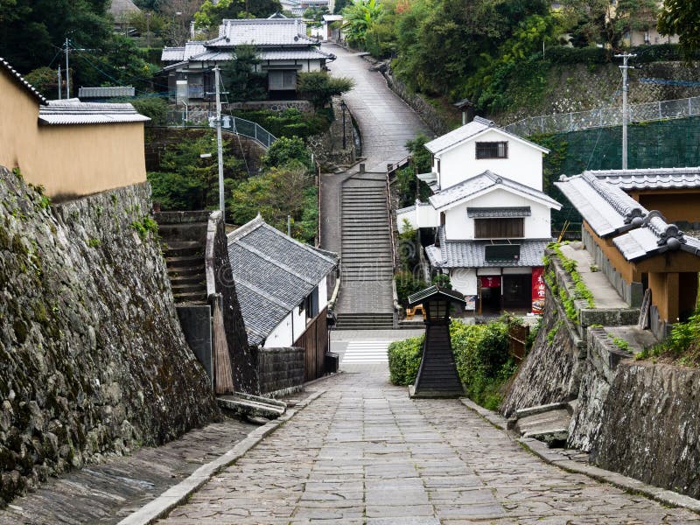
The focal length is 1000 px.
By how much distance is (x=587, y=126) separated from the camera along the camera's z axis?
170 feet

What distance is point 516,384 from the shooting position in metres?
19.0

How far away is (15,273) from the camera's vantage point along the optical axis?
9.18 m

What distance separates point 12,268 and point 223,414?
7832 millimetres

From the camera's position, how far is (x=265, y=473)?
436 inches

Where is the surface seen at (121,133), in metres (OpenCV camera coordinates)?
(-3.57, -2.01, 15.55)

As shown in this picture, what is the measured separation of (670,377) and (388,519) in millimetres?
2969

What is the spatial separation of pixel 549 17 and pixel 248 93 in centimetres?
1846

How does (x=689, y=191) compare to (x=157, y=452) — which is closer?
(x=157, y=452)

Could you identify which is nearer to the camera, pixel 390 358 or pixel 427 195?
pixel 390 358

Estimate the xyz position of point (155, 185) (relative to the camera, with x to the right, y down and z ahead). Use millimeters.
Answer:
(-10288, -4092, 52750)

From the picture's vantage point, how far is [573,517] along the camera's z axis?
7.97m

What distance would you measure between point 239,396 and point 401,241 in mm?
32242

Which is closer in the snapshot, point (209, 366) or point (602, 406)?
point (602, 406)

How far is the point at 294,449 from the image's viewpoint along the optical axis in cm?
1348

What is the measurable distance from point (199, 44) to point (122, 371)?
5510 centimetres

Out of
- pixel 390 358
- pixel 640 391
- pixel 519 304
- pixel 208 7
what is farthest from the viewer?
pixel 208 7

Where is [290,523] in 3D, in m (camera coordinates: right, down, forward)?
(-0.48, 2.13, 8.13)

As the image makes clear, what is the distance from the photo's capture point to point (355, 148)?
6269 centimetres

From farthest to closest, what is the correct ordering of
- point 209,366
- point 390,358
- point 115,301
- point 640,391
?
point 390,358 > point 209,366 > point 115,301 > point 640,391

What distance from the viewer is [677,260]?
1191cm

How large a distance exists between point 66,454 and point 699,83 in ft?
177

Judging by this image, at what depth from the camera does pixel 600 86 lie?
5694 centimetres
